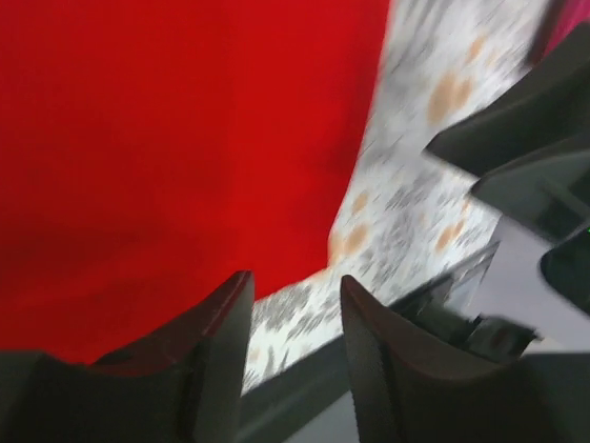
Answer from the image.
The spot at pixel x=359, y=222 is how far from the camera? Answer: About 33.6 centimeters
Does the spot at pixel x=337, y=287 appear closer to the camera than the spot at pixel x=486, y=184 in this picture? Answer: No
Is the spot at pixel x=242, y=348 located more distant from the camera compared to the spot at pixel x=173, y=22? Answer: No
What is the direct line distance between the spot at pixel x=486, y=184 and the spot at pixel x=242, y=348? Answer: About 12.0 centimeters
what is distance of the spot at pixel x=102, y=163 to the camera Answer: About 15.1 centimeters
Please compute the straight-line distance between the spot at pixel x=44, y=229 and the spot at pixel x=337, y=287. Answer: About 25.4 centimeters
Calculate the distance from the spot at pixel x=173, y=22 to the spot at pixel x=359, y=222. Answer: About 22.3 centimeters
